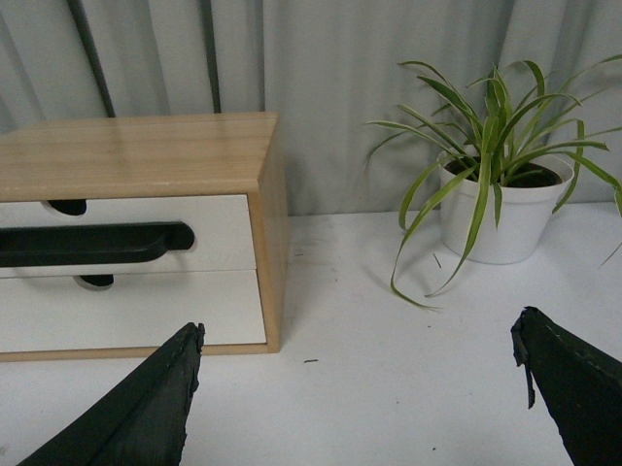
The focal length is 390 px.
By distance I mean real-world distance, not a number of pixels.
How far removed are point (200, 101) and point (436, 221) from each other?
1.466 feet

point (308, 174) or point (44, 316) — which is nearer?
point (44, 316)

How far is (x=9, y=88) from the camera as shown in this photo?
23.21 inches

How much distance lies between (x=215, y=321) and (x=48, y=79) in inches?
18.39

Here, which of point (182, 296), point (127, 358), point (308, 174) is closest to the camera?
point (182, 296)

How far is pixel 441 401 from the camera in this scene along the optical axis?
15.16 inches

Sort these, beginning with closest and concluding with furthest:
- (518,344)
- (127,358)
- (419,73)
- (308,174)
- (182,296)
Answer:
1. (518,344)
2. (182,296)
3. (127,358)
4. (419,73)
5. (308,174)

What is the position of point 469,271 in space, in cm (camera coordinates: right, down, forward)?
(23.4, 5.0, 57.0)

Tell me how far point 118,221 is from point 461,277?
451 millimetres

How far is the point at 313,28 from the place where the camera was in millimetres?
546

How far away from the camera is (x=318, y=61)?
1.881 ft

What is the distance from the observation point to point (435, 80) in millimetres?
594

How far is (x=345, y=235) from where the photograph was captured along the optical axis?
0.675 metres

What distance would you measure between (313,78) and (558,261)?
46.7cm

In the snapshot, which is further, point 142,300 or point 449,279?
point 449,279

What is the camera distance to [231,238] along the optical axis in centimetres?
35.4

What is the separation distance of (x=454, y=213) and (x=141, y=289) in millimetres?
439

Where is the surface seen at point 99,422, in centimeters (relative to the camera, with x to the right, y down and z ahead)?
(-3.7, 3.2, 6.6)

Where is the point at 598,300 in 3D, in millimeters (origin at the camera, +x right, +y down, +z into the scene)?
(380, 83, 508)

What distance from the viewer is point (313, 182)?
697 mm

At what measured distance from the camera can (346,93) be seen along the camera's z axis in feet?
1.979

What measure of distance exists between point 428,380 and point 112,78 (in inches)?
23.34
